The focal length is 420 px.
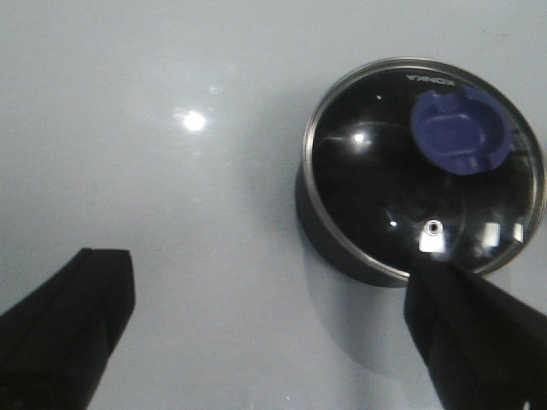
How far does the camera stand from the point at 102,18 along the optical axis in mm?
427

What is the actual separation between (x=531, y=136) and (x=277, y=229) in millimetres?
207

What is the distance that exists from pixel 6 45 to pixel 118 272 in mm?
401

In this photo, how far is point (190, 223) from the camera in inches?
14.25

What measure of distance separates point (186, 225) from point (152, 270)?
4.5cm

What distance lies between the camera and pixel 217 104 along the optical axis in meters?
0.40

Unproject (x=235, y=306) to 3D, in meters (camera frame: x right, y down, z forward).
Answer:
(-0.032, 0.098, 0.342)

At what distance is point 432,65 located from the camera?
327mm

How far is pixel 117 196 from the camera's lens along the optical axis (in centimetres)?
36.4

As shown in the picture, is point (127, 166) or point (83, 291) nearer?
point (83, 291)

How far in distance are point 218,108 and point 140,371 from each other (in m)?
0.23

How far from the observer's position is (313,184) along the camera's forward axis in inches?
11.12

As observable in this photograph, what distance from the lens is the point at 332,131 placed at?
303 millimetres

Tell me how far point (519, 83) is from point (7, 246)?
19.92 inches

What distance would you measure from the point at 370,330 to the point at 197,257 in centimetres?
15.4

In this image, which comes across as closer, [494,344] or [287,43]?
[494,344]

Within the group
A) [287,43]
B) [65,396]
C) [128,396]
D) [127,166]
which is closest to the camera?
[65,396]

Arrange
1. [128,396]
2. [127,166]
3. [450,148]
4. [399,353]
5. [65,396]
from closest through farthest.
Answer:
[65,396] → [450,148] → [128,396] → [399,353] → [127,166]

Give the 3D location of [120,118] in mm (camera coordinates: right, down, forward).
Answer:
(-143, -63, 390)

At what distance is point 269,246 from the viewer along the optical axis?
1.180ft

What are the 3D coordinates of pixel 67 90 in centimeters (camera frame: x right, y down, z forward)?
(-19.3, -8.9, 39.4)

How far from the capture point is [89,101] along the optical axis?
392 mm

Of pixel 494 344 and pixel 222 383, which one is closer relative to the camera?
pixel 494 344
